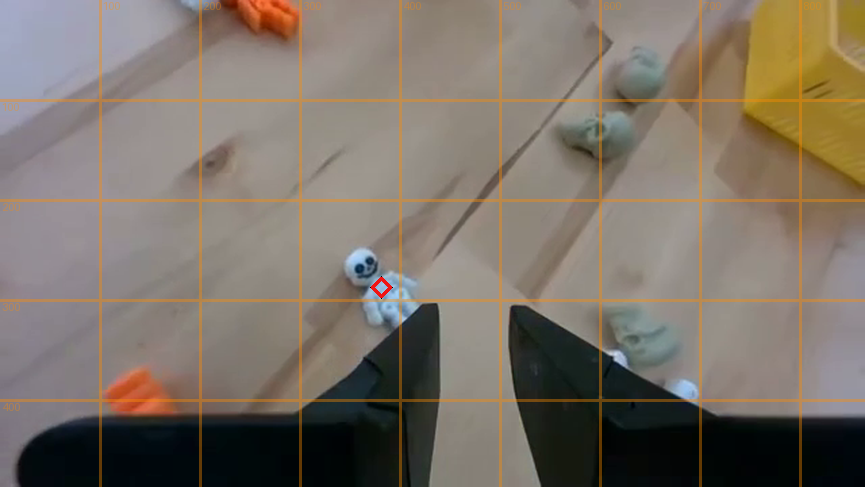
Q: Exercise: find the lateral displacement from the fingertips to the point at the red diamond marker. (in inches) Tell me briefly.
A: 1.2 in to the left, roughly.
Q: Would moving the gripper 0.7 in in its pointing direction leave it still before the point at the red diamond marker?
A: Yes.
